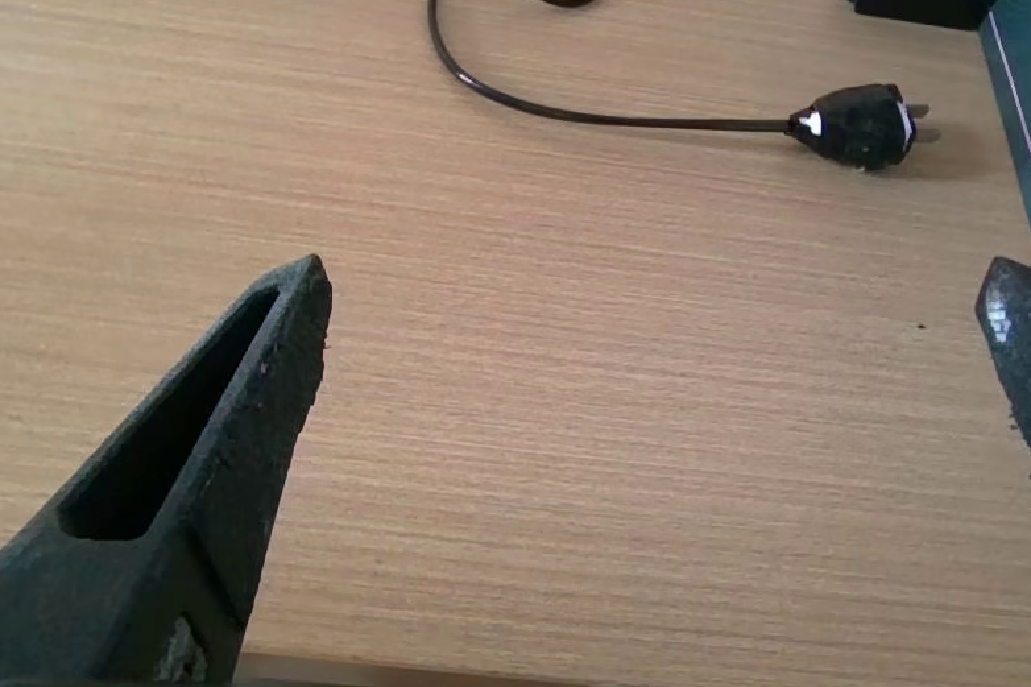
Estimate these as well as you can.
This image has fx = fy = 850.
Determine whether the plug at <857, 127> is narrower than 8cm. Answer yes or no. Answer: Yes
